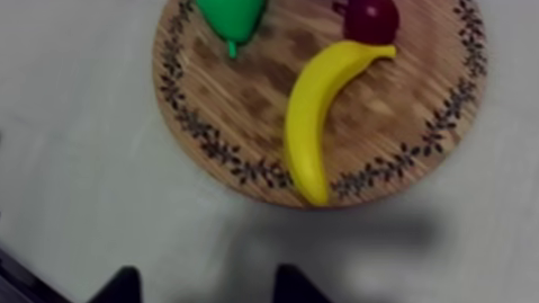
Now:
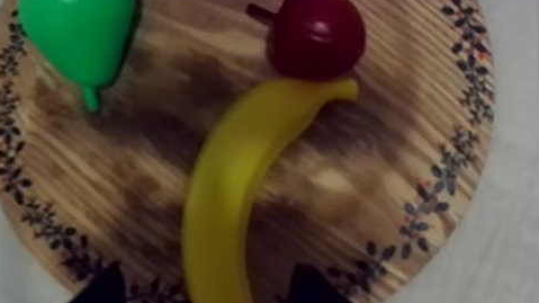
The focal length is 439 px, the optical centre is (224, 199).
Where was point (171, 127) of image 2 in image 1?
[282, 71]
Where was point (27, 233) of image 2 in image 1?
[177, 127]
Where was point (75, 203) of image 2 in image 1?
[214, 110]
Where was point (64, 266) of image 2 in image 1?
[200, 148]
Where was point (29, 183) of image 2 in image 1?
[183, 96]
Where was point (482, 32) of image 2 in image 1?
[479, 23]
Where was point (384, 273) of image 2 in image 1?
[412, 164]
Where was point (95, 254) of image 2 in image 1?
[223, 142]
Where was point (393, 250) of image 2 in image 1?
[418, 149]
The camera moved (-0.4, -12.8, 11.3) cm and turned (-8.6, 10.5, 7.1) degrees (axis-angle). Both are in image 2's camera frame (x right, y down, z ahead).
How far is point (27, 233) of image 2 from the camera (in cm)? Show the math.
Match in image 1: (177, 127)
Lens distortion: too large to triangulate
Depth: about 23.8 cm
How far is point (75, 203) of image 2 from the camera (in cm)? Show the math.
Match in image 1: (214, 110)
Lens distortion: too large to triangulate
Depth: about 23.7 cm
